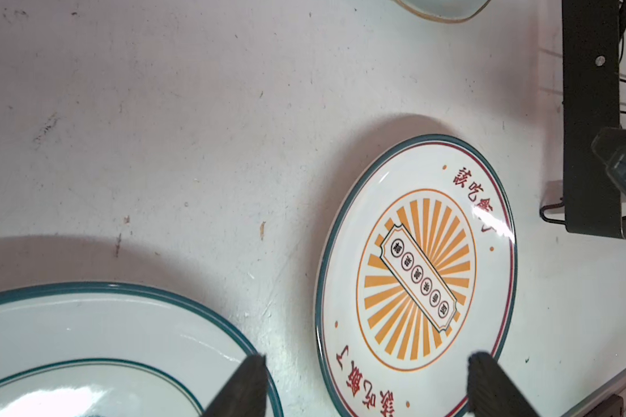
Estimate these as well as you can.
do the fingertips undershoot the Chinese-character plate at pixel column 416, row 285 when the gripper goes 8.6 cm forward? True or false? True
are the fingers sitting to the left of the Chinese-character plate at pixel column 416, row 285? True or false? True
